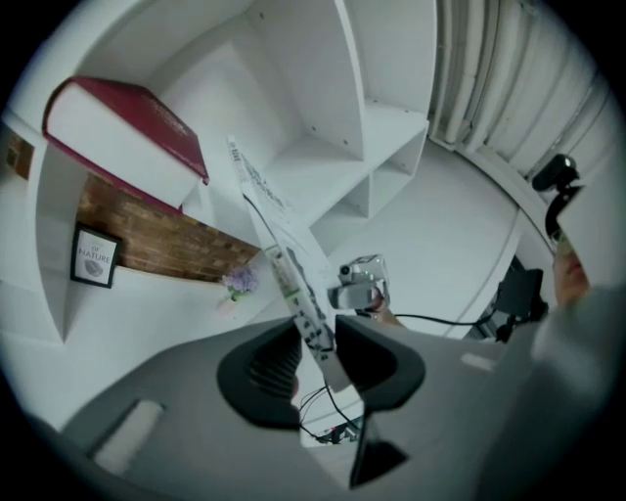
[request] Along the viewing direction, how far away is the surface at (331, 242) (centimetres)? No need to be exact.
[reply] The surface at (331, 242) sits about 60 cm away.
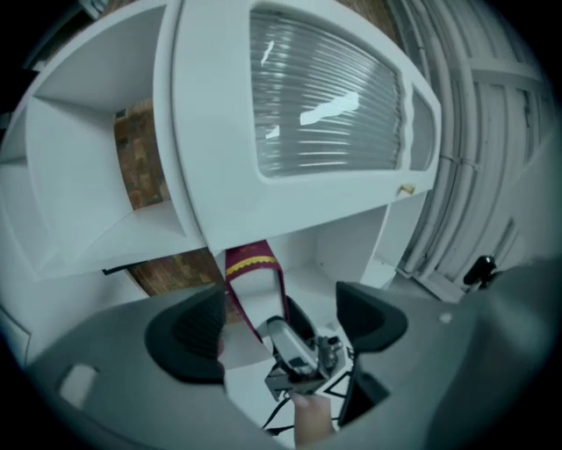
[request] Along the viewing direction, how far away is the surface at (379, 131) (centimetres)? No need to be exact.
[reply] The surface at (379, 131) sits about 14 cm away.
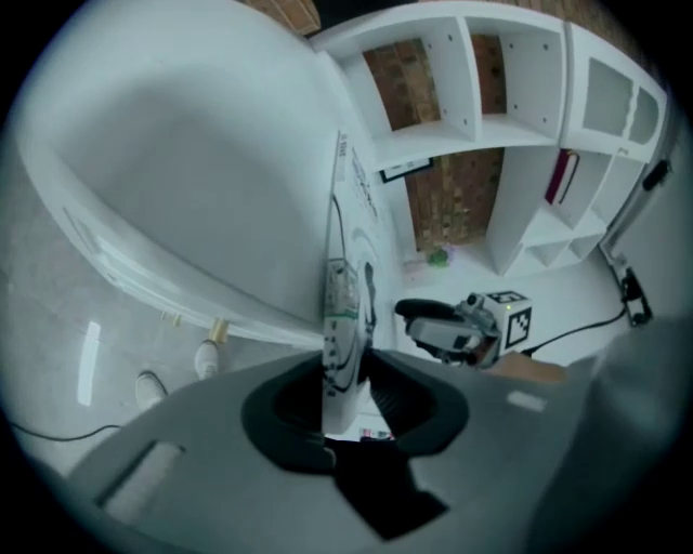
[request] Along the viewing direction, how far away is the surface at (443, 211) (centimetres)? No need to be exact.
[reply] The surface at (443, 211) sits about 76 cm away.
